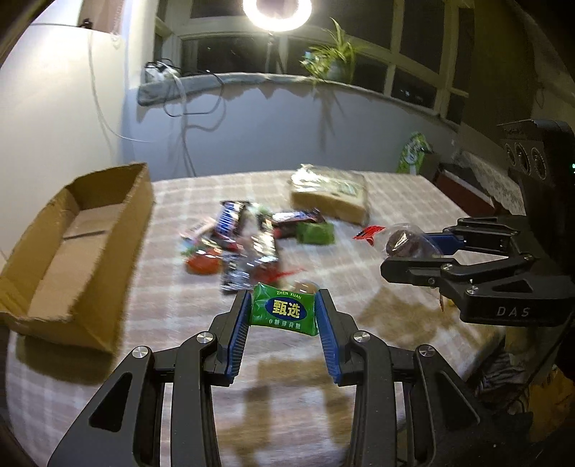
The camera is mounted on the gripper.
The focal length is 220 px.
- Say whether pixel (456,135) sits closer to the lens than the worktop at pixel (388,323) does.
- No
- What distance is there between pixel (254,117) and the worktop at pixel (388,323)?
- About 28 inches
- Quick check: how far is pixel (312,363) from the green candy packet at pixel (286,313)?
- About 3 inches
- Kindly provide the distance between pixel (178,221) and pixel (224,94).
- About 22 inches
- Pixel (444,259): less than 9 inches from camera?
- Yes
